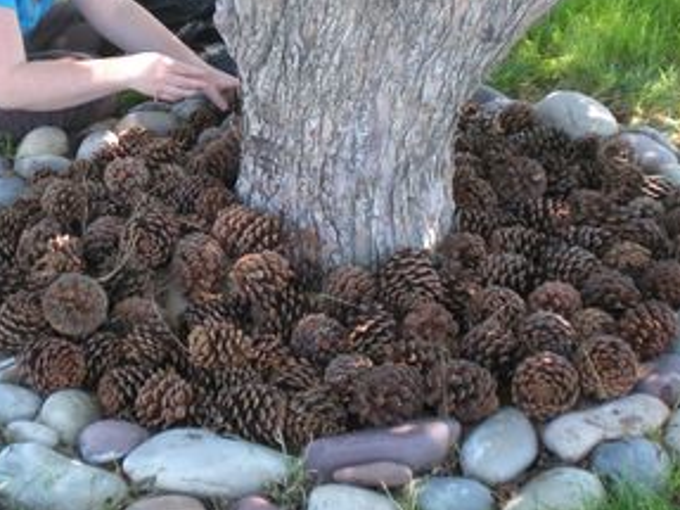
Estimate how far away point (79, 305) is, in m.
2.65
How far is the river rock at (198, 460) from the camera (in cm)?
234.2
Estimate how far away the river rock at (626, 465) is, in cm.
233.0
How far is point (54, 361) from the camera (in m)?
2.58
